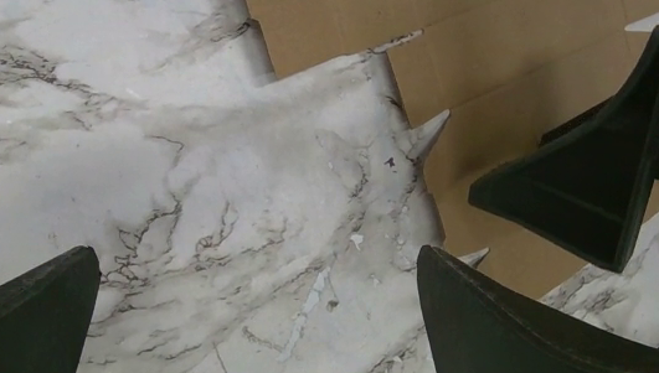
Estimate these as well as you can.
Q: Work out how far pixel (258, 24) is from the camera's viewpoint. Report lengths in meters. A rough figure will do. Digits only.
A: 0.26
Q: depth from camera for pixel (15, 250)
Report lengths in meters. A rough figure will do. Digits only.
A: 0.21
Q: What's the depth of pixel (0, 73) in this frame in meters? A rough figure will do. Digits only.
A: 0.20
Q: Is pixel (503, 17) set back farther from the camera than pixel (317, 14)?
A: Yes.
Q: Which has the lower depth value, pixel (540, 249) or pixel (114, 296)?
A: pixel (114, 296)
